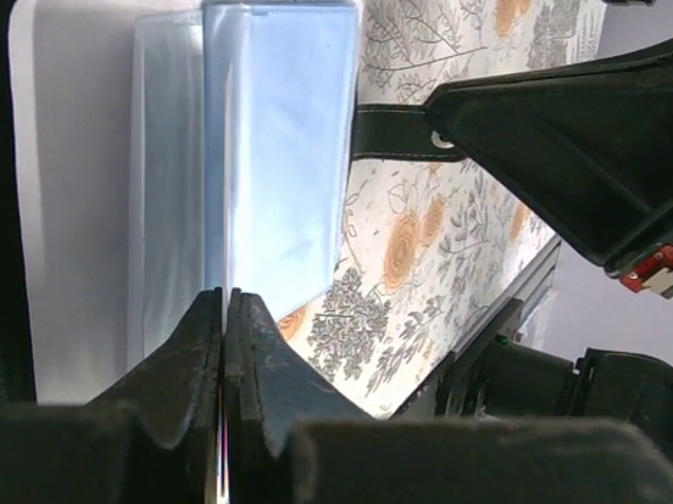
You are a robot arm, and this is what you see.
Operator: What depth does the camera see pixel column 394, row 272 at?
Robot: About 32.1 cm.
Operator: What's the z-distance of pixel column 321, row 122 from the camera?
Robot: Approximately 18.9 cm.
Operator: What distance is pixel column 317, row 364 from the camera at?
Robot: Approximately 26.6 cm.
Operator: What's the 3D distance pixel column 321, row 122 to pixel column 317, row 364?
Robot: That's roughly 11.6 cm.
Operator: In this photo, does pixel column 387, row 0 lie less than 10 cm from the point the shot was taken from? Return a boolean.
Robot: False
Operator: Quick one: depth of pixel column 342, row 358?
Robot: 28.8 cm from the camera.
